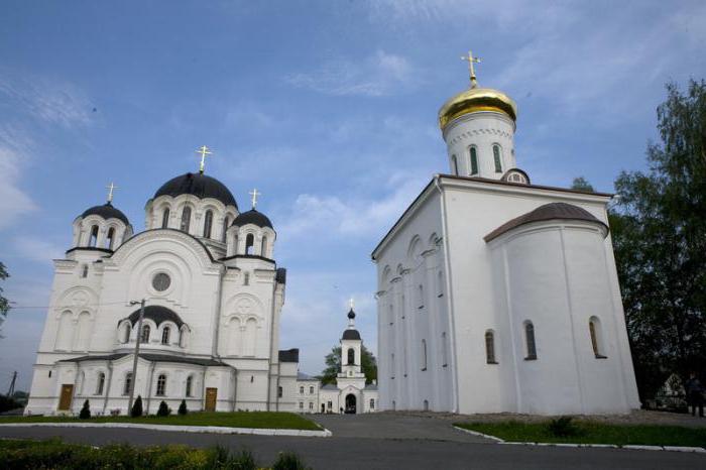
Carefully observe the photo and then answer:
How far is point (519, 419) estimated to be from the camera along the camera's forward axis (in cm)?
1462

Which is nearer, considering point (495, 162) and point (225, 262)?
point (495, 162)

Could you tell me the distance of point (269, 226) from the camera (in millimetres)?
38031

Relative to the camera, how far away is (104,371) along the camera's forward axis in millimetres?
27719

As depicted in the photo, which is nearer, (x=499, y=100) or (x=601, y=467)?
(x=601, y=467)

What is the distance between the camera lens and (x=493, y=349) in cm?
1761

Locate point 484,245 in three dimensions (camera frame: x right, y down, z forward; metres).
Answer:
(5.26, 0.42, 18.89)

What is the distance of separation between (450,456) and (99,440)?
8.65 metres

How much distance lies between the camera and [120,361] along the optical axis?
27344 mm

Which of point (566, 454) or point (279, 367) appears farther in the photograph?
point (279, 367)

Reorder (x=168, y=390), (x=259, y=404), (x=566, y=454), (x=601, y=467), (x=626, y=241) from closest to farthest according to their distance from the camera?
(x=601, y=467) < (x=566, y=454) < (x=626, y=241) < (x=168, y=390) < (x=259, y=404)

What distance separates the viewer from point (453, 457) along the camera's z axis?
7.87 meters

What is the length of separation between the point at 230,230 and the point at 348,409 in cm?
3282

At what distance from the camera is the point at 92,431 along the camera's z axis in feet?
47.4

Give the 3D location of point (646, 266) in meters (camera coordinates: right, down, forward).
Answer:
(13.26, 1.43, 21.33)

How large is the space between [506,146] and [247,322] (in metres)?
21.5

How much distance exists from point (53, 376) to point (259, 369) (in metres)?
13.1

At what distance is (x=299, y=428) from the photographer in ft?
42.4

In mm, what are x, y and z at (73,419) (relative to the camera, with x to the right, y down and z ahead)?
(-12158, 7996, 20547)

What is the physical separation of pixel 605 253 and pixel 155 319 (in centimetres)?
2503

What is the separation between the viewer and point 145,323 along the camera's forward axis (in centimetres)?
2894

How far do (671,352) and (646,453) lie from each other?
609 inches

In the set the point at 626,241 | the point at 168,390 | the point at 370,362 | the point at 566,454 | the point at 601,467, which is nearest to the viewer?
the point at 601,467
